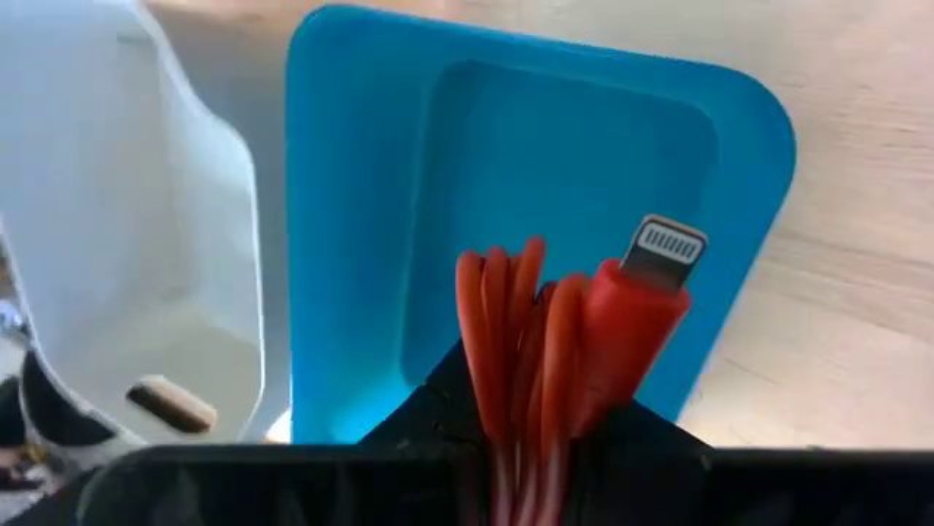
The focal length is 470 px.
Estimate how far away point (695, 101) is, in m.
0.153
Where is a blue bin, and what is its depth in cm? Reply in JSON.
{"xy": [477, 138], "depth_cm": 19.2}
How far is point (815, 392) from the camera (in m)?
0.169
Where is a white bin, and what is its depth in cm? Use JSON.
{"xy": [127, 202], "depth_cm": 25.9}
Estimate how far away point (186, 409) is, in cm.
26.1
